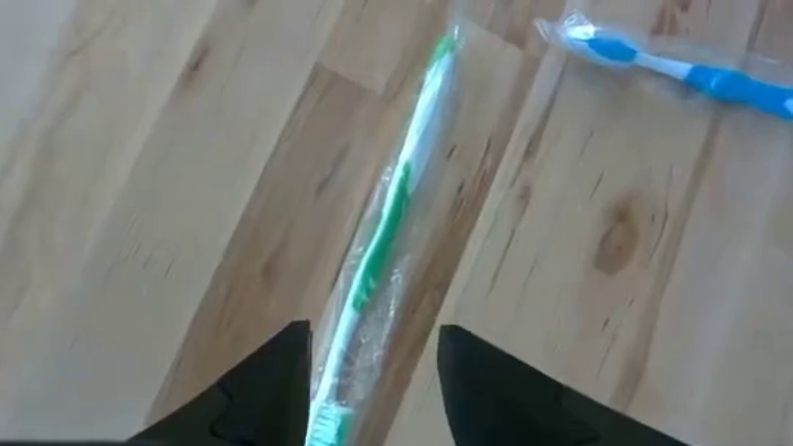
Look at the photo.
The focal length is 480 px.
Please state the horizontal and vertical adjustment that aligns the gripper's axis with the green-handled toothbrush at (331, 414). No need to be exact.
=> 0 inches to the left, 2 inches down
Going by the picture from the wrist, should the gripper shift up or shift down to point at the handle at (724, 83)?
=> Up
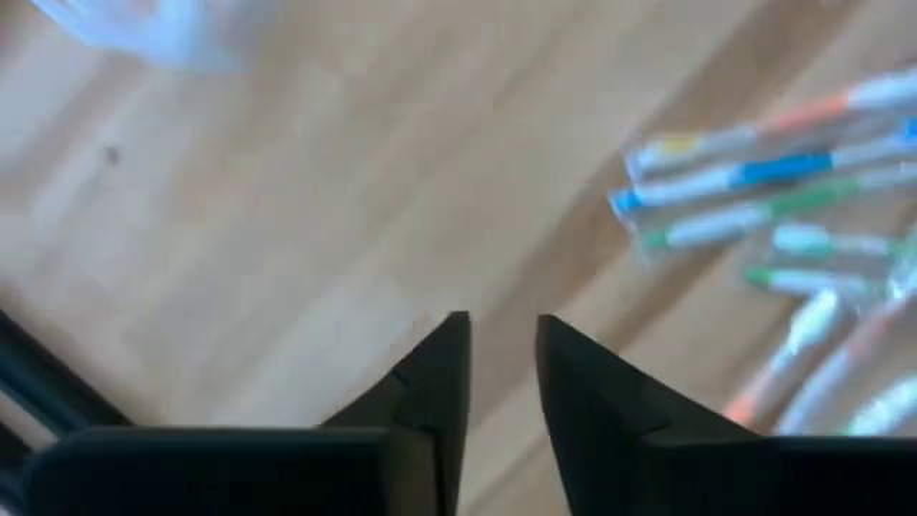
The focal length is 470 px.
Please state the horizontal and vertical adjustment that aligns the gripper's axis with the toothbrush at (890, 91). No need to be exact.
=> 9 inches to the right, 2 inches up
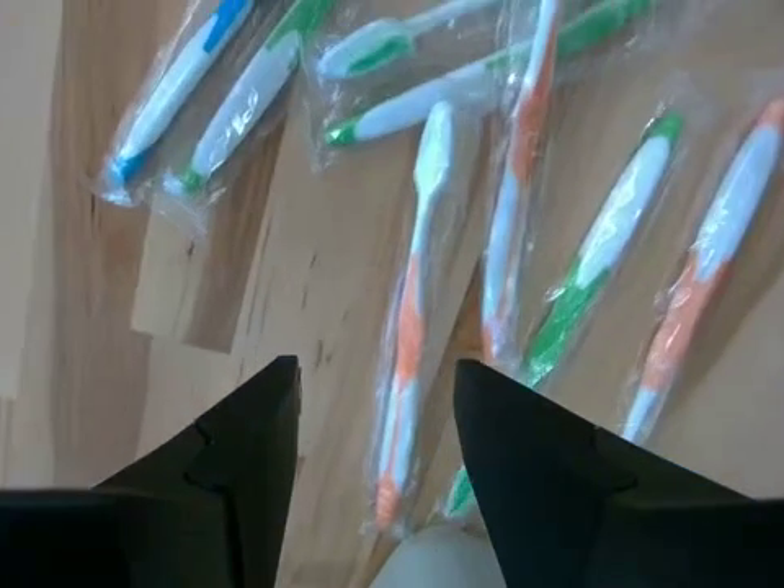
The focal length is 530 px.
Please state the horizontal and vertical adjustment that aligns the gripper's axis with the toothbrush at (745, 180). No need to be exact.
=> 6 inches to the right, 1 inch up
